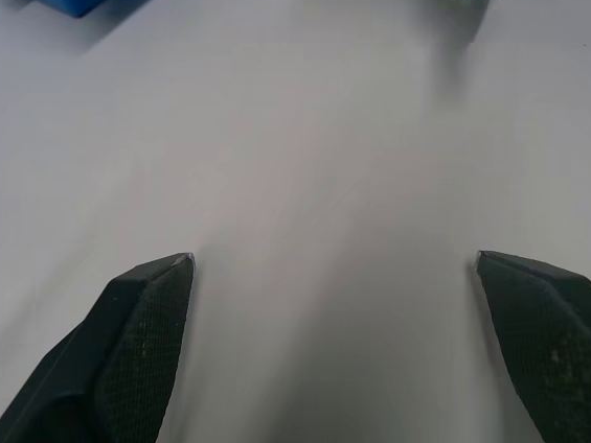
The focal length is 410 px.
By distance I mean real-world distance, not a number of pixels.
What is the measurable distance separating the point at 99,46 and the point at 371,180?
0.14 meters

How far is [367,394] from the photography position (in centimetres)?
10.0

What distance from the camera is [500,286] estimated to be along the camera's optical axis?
0.289 ft

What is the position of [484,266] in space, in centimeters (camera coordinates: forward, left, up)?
(9.5, -4.4, -1.1)

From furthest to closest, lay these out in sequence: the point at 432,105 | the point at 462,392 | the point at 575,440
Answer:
1. the point at 432,105
2. the point at 462,392
3. the point at 575,440

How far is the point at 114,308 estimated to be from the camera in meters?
0.07

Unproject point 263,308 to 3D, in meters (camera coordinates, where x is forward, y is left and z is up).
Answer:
(0.112, 0.009, -0.024)

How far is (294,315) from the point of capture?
11.1 centimetres

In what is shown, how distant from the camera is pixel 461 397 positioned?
0.317 ft

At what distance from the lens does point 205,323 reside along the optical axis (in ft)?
0.36

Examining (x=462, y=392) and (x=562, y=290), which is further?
(x=462, y=392)

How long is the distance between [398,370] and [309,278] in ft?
0.11

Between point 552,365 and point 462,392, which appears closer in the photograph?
point 552,365

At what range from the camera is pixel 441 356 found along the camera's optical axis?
4.03 inches

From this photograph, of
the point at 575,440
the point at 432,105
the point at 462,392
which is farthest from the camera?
the point at 432,105

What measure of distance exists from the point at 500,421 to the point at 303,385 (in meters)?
0.05

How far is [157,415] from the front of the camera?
7.4cm

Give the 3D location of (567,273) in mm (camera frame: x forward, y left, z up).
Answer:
(76, -51, -10)

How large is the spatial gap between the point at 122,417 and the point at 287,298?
5.7cm

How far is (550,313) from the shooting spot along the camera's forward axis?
0.07 metres

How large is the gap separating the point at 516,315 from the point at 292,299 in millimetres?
56

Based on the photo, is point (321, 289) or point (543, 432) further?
point (321, 289)

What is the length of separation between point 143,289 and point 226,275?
0.149 ft
